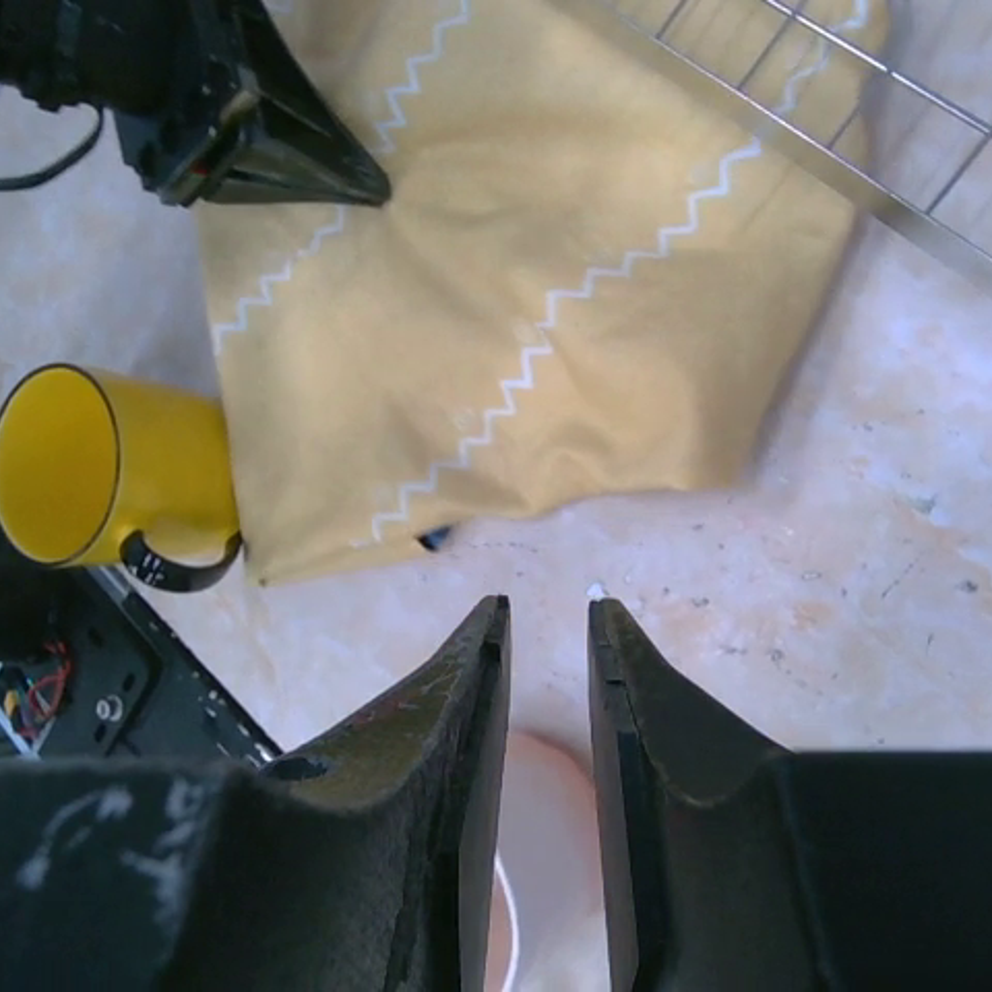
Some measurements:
Vertical direction in the photo, the yellow mug to the cloth at column 567, row 319: up.
Which way the yellow mug moves to reach the cloth at column 567, row 319, left or right in the image: right.
